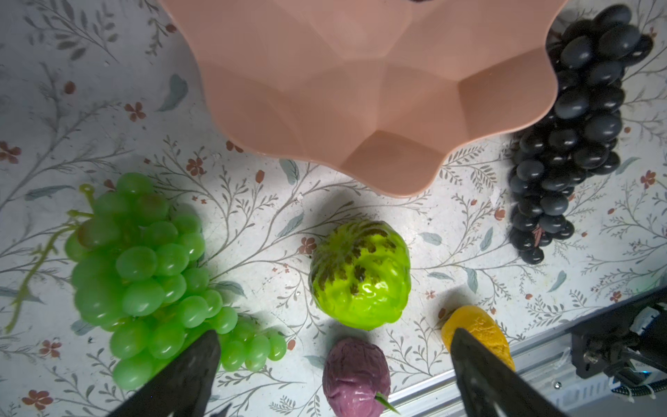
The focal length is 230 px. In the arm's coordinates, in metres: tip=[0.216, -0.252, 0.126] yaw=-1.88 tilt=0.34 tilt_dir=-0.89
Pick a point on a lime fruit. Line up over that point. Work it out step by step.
Lime fruit: pixel (361, 275)
Spot straight below the gripper: (315, 271)
Error right in the image ≈ 0.025 m
Error up in the image ≈ 0.004 m
Image right, in the arm's axes = (cos(yaw), sin(yaw)) = (cos(-1.88), sin(-1.88)) = (-0.304, -0.953)
Image up, in the arm's axes = (-sin(yaw), cos(yaw)) = (0.953, -0.304)
Move = error right · image right + error up · image up = 0.025 · (-0.304, -0.953) + 0.004 · (0.953, -0.304) = (-0.004, -0.025) m
Target = tip + move = (0.216, -0.252) + (-0.004, -0.025) = (0.212, -0.277) m
Length of the move = √((-0.004)² + (-0.025)²) = 0.025 m
Lined up before the move (within 0.02 m)? 0.025 ≥ 0.02, so no
